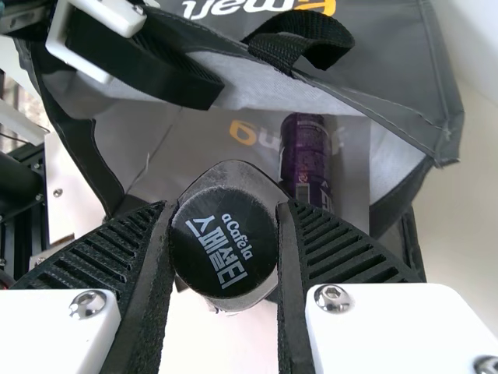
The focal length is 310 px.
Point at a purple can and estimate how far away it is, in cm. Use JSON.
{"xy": [305, 146], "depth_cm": 31.8}
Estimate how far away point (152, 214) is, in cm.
10.7
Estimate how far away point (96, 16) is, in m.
0.152
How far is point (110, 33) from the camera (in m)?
0.159
